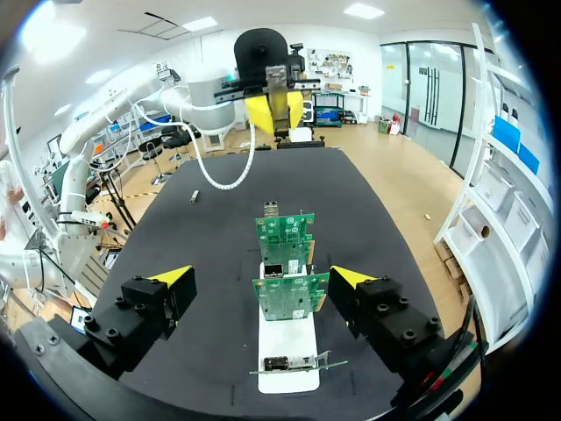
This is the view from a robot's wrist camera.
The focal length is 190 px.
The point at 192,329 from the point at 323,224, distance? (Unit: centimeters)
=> about 33 centimeters
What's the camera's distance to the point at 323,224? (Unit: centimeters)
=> about 39 centimeters
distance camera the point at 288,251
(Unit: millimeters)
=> about 233 millimeters
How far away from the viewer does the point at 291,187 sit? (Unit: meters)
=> about 0.51 meters
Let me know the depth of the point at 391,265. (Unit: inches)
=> about 11 inches
